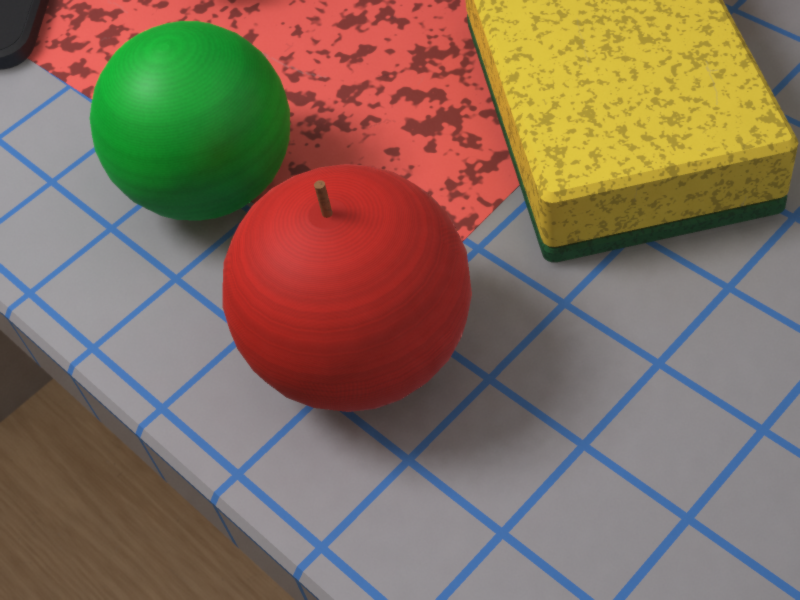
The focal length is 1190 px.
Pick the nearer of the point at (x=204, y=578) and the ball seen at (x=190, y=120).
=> The ball seen at (x=190, y=120)
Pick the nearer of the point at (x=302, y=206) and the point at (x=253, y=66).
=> The point at (x=302, y=206)
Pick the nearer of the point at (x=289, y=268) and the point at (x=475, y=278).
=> The point at (x=289, y=268)
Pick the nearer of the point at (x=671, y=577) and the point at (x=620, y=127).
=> The point at (x=671, y=577)
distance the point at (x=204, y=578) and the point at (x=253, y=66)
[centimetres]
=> 103 cm
